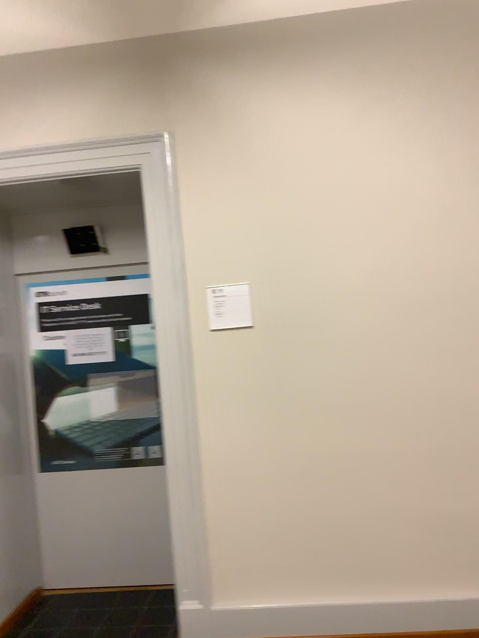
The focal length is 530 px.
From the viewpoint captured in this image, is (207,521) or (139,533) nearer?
(207,521)

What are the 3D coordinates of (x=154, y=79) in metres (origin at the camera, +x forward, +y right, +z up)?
(2.63, -0.42, 1.15)

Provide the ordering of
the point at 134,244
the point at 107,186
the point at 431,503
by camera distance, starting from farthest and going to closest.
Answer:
the point at 134,244
the point at 107,186
the point at 431,503

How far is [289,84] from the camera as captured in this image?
8.45 ft

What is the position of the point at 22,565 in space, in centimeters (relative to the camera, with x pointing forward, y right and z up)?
(307, -125, -147)

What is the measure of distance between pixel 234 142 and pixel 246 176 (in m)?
0.18

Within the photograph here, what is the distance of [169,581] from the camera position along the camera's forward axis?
3.24 metres

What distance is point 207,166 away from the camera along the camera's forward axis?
2604 mm

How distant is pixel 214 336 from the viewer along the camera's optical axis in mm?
2588

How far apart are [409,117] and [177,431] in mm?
1865

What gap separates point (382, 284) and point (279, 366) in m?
0.63

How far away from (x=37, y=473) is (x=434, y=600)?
233 centimetres

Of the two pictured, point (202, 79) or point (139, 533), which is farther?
point (139, 533)

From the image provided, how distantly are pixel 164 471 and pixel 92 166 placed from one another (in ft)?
5.16

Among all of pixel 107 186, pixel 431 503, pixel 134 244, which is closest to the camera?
pixel 431 503

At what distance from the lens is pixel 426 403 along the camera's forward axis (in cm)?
250

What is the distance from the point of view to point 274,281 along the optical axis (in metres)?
2.57

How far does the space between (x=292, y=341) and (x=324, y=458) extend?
1.90ft

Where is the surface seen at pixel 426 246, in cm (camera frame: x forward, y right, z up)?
(251, 89, 31)

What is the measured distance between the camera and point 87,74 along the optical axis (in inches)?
105

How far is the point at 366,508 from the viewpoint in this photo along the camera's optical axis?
2.51 metres

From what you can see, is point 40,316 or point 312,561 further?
point 40,316

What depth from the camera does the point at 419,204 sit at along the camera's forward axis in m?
2.51
